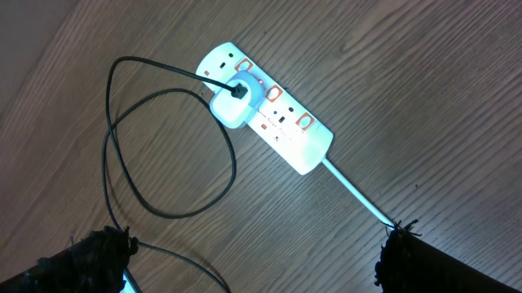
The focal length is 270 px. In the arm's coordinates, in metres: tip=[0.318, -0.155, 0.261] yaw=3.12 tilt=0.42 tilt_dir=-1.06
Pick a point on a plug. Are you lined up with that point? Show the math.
Plug: at (234, 106)
Going straight down, the gripper lands at: (303, 160)
Gap right in the picture ≈ -0.080 m
Gap up in the picture ≈ 0.067 m
Picture right, in the arm's axes = (cos(yaw), sin(yaw)) = (cos(3.12), sin(3.12)) = (-1.000, 0.022)
Picture up, in the arm's axes = (-sin(yaw), cos(yaw)) = (-0.022, -1.000)
Move = gap right × picture right + gap up × picture up = -0.080 × (-1.000, 0.022) + 0.067 × (-0.022, -1.000) = (0.079, -0.069) m
Target = tip + move = (0.318, -0.155) + (0.079, -0.069) = (0.397, -0.224) m
Length of the move = √(0.079² + (-0.069)²) = 0.105 m
Lined up (within 0.02 m)? 0.105 ≥ 0.02, so no
